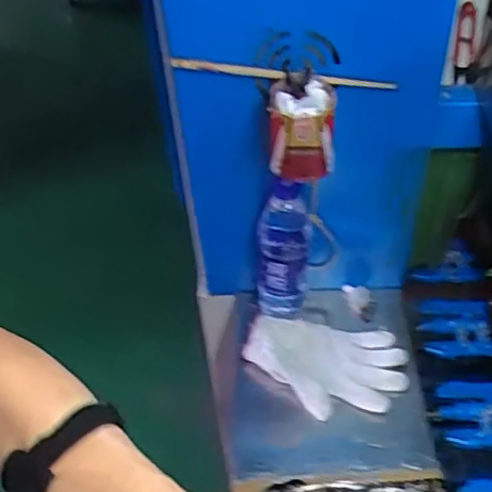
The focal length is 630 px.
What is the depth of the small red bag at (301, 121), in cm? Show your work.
Endpoints: (302, 72), (298, 183)
Actual size ≈ 11.6 cm
Apparent size = √((302 - 298)² + (183 - 72)²) = 111 px
Distance from the camera = focal length · actual size / apparent size = 630 · 11.6 / 111 = 65.8 cm
